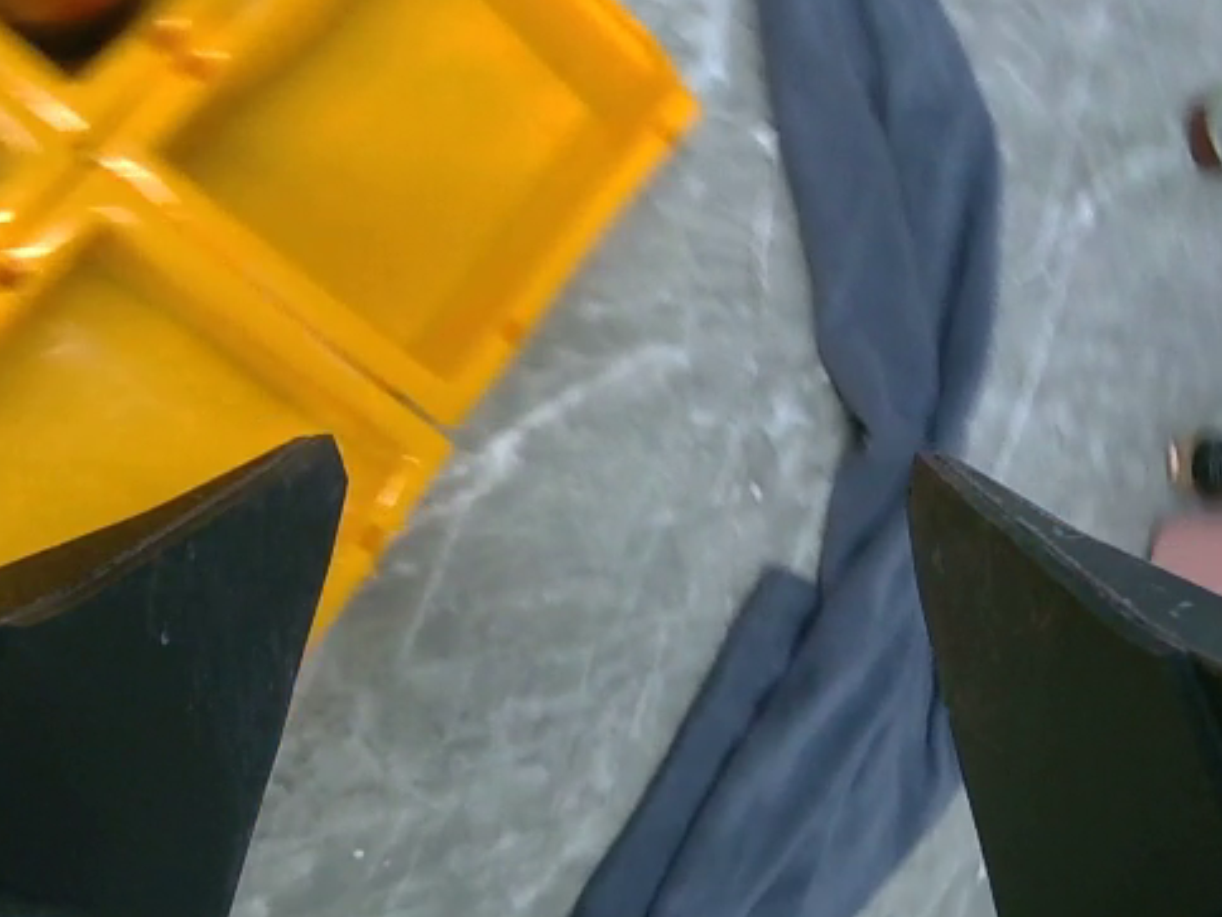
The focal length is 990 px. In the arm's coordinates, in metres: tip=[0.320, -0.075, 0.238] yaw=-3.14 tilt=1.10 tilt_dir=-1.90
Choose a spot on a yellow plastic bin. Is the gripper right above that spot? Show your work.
Yellow plastic bin: pixel (304, 205)
Where the gripper would land: (296, 462)
Offset right in the image ≈ -0.003 m
Offset up in the image ≈ 0.088 m
Image right, in the arm's axes = (cos(yaw), sin(yaw)) = (cos(-3.14), sin(-3.14)) = (-1.000, -0.002)
Image up, in the arm's axes = (-sin(yaw), cos(yaw)) = (0.002, -1.000)
Move = offset right × image right + offset up × image up = -0.003 × (-1.000, -0.002) + 0.088 × (0.002, -1.000) = (0.003, -0.088) m
New position = tip + move = (0.320, -0.075) + (0.003, -0.088) = (0.323, -0.163) m
Length of the move = √(0.003² + (-0.088)²) = 0.088 m
Lined up (within 0.02 m)? 0.088 ≥ 0.02, so no
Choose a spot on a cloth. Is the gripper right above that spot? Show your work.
Cloth: pixel (809, 766)
Where the gripper would land: (296, 462)
Offset right in the image ≈ 0.216 m
Offset up in the image ≈ -0.127 m
Image right, in the arm's axes = (cos(yaw), sin(yaw)) = (cos(-3.14), sin(-3.14)) = (-1.000, -0.002)
Image up, in the arm's axes = (-sin(yaw), cos(yaw)) = (0.002, -1.000)
Move = offset right × image right + offset up × image up = 0.216 × (-1.000, -0.002) + (-0.127) × (0.002, -1.000) = (-0.216, 0.127) m
New position = tip + move = (0.320, -0.075) + (-0.216, 0.127) = (0.104, 0.052) m
Length of the move = √((-0.216)² + 0.127²) = 0.251 m
Lined up (within 0.02 m)? 0.251 ≥ 0.02, so no
